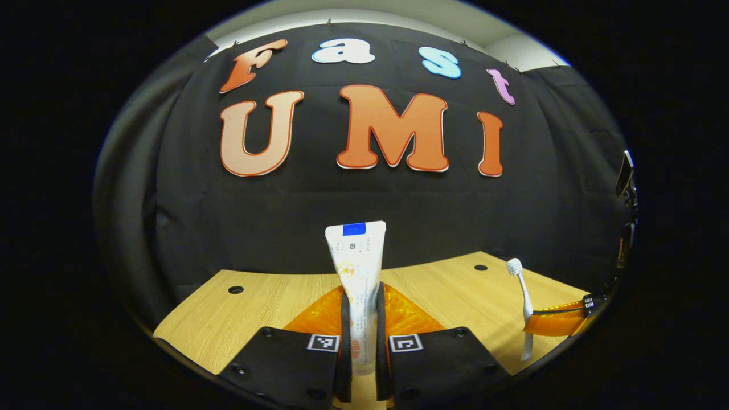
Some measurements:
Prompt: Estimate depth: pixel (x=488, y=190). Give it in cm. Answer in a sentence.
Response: The estimated depth of pixel (x=488, y=190) from the camera is 67.2 cm.

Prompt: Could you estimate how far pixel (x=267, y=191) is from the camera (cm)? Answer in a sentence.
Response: The picture puts pixel (x=267, y=191) at a depth of 53.5 cm.

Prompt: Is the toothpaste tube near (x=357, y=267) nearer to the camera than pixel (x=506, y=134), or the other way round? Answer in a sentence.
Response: Looking at pixel (x=506, y=134) and the toothpaste tube near (x=357, y=267), what sits nearer the lens is the toothpaste tube near (x=357, y=267).

